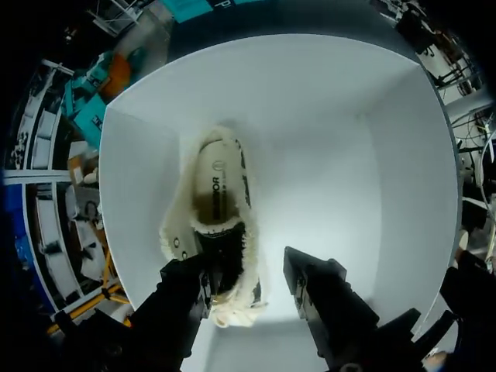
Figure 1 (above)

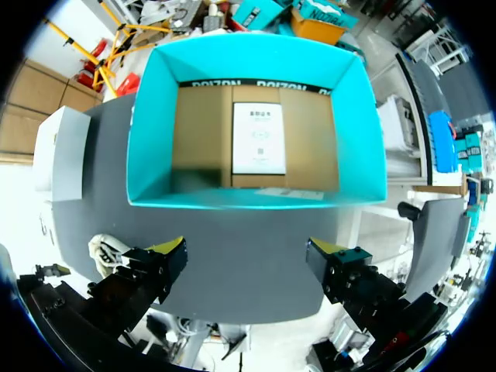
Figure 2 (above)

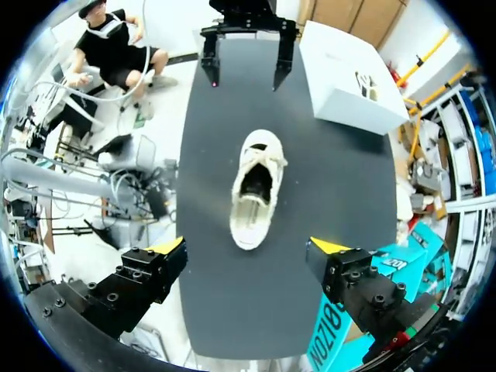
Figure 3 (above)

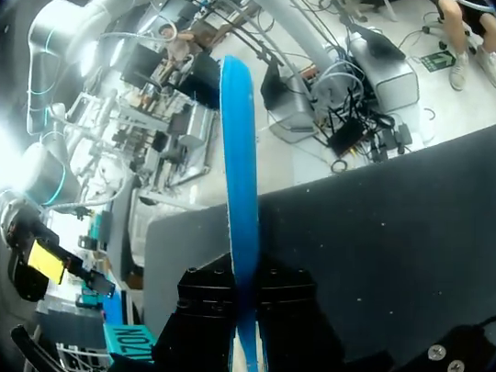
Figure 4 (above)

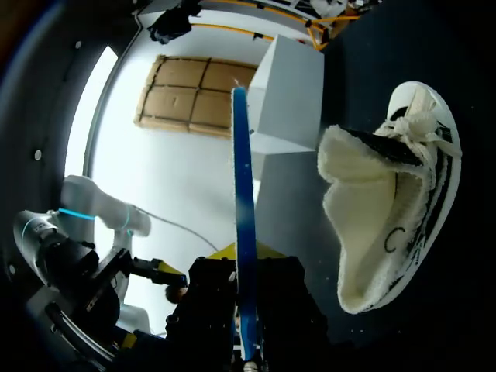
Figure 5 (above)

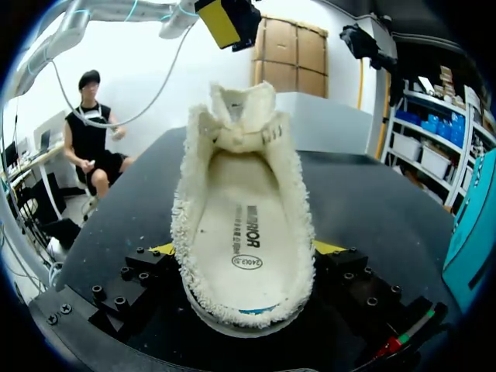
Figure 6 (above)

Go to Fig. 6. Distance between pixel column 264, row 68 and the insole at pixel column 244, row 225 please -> ~151.9 centimetres
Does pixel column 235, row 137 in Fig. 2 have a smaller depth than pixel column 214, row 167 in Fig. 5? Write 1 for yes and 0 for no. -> 1
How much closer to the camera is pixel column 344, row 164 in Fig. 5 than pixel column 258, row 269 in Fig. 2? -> 23.5 centimetres
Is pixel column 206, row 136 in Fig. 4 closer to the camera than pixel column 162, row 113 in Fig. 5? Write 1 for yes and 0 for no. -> 0
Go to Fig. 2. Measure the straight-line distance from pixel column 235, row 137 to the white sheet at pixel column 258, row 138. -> ~4.9 centimetres
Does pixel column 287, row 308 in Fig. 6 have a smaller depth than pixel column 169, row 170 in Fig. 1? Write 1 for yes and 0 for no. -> 1
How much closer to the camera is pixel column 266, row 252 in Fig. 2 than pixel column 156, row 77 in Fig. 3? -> 77.6 centimetres
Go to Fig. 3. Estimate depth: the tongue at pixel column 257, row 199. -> ~30.2 centimetres
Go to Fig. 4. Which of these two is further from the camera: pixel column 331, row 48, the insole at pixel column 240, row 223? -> pixel column 331, row 48
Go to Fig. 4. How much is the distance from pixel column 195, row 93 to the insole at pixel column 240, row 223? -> ~214.8 centimetres
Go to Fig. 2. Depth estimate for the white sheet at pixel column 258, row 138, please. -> ~34.6 centimetres
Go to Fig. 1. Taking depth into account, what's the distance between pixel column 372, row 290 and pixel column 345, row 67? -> ~33.3 centimetres
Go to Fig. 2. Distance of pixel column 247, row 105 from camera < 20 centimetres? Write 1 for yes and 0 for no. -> 0
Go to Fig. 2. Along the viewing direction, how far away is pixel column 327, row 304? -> ~36.4 centimetres
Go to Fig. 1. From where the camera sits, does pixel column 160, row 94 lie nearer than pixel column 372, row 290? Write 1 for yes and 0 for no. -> 1
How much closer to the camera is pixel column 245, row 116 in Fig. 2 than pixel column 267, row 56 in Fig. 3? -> 10.6 centimetres
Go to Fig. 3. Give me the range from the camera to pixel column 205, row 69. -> ~18.9 centimetres
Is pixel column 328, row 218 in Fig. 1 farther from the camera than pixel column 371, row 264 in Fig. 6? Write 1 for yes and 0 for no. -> 1
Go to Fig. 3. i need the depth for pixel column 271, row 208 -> ~29.4 centimetres
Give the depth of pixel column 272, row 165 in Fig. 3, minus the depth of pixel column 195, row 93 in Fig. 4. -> -157.1 centimetres
